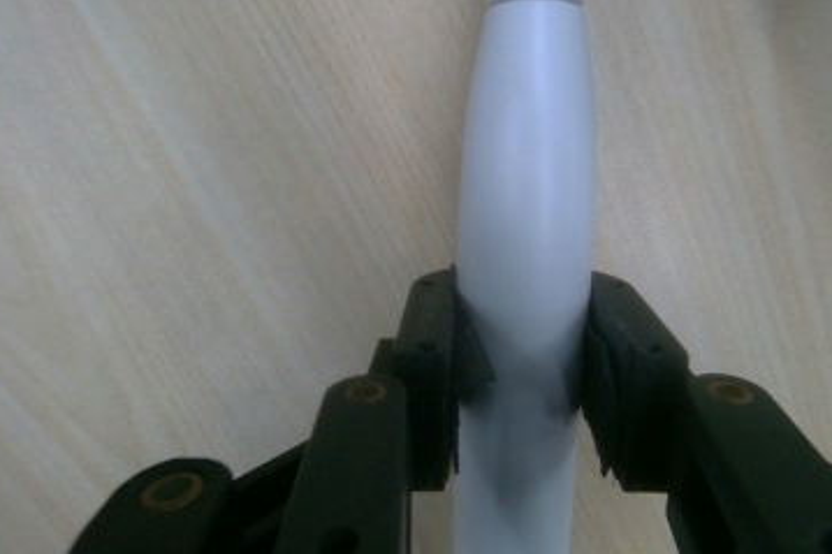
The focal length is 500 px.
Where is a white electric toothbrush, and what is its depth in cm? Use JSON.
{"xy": [524, 219], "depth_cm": 8.5}
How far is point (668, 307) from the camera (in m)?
0.131
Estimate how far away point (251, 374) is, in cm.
12.7
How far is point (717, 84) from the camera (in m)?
0.120
